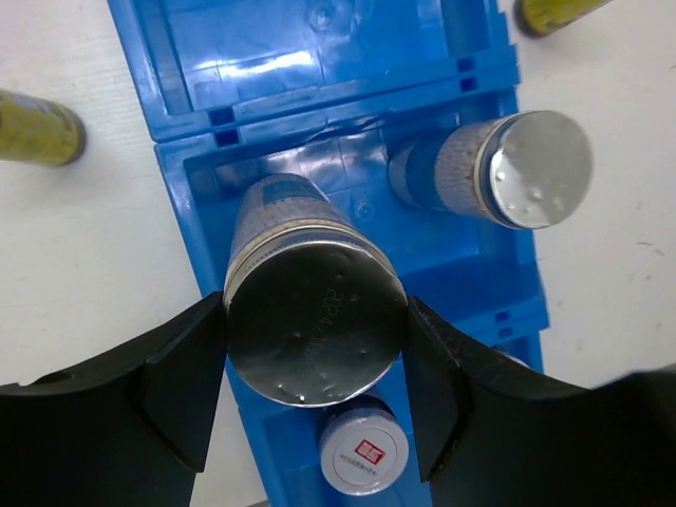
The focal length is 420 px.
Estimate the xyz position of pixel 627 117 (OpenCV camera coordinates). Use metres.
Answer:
(0.270, -0.127, 0.371)

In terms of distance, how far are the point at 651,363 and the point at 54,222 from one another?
22.60 inches

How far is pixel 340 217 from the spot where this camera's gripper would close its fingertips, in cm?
3.5

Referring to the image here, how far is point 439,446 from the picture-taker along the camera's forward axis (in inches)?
3.64

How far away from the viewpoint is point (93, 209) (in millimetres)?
309

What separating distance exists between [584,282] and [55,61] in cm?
47.9

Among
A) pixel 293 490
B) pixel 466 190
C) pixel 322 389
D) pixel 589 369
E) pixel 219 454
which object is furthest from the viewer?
pixel 589 369

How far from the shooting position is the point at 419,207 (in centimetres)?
32.0

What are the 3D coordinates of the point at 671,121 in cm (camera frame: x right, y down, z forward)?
(31.6, -12.5, 38.0)

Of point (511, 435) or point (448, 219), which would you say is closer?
point (511, 435)

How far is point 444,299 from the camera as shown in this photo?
320mm

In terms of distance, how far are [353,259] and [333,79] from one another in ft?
0.78

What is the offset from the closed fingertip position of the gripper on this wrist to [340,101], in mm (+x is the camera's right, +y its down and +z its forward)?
(11, -99, 68)

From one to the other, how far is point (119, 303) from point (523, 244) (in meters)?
0.32

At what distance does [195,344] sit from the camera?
11.0cm

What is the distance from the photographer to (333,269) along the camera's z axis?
0.416 ft

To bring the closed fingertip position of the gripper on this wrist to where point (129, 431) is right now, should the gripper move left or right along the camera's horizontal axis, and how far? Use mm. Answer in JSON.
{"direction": "left", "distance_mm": 31}

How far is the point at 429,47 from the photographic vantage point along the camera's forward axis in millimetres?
327

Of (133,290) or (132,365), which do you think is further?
(133,290)

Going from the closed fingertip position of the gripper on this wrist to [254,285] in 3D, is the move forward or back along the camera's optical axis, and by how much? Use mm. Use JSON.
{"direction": "back", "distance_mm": 24}

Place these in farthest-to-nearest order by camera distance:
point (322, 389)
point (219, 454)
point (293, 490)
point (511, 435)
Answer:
point (219, 454), point (293, 490), point (322, 389), point (511, 435)

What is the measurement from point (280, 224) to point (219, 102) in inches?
8.13

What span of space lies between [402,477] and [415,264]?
184mm

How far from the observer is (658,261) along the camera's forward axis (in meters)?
0.41

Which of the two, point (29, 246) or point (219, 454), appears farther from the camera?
point (219, 454)

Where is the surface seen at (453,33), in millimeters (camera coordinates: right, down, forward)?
(95, -172, 315)

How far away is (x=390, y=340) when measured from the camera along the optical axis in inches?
5.34
